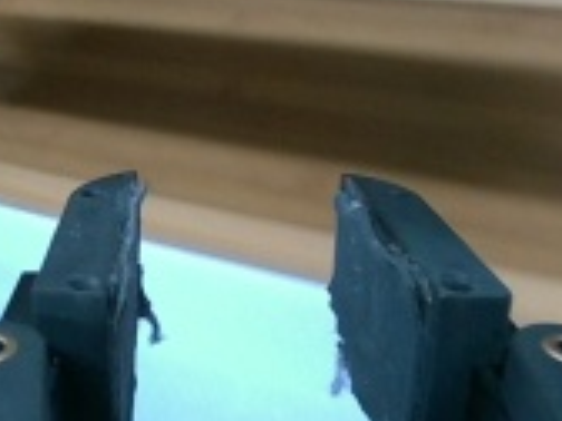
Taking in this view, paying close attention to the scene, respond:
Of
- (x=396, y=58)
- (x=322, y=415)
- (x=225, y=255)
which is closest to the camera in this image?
(x=322, y=415)

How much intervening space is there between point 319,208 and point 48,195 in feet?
0.42

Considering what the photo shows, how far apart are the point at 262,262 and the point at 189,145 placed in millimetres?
85

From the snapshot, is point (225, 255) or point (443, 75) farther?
point (443, 75)

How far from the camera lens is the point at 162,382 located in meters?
0.27

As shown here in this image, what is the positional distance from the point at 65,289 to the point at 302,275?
0.759ft

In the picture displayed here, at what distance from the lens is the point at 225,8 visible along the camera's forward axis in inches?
17.56

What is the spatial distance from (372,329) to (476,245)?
21.7cm

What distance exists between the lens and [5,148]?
14.50 inches

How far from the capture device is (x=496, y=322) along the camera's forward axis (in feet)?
0.26

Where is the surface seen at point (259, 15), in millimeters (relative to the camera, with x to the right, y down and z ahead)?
(-14, -118, 436)

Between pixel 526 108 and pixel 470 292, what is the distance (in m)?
0.30

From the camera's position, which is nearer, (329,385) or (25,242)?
(329,385)

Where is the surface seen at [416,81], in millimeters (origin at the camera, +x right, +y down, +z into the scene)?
(66, -65, 377)

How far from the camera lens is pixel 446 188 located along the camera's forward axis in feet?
1.06

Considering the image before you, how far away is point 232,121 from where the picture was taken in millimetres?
367

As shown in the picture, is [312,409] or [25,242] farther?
[25,242]

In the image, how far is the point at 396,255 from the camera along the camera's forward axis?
0.282ft

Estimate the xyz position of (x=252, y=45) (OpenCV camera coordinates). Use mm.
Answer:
(-17, -95, 414)

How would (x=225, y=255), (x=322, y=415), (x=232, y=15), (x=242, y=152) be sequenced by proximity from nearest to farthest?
(x=322, y=415), (x=225, y=255), (x=242, y=152), (x=232, y=15)

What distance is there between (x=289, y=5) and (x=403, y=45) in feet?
0.27

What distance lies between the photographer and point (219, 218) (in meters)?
0.32

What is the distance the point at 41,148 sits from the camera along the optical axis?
0.36 metres
